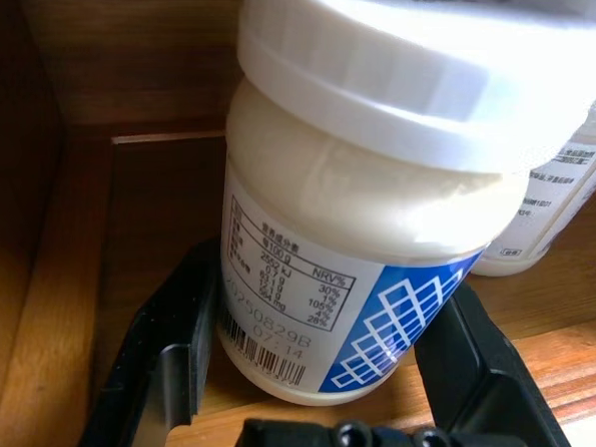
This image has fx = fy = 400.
**Question:** what is distance of point column 241, row 342 to the camera
(in cm) No need to be exact. Don't use digits.
**Answer:** Nine centimetres

**Question:** Which object has the greater depth, point column 405, row 267 or point column 283, row 386?
**Answer:** Point column 283, row 386

**Question:** Can you tell me which is farther away, point column 11, row 244 or point column 477, row 430?
**Answer:** Point column 11, row 244

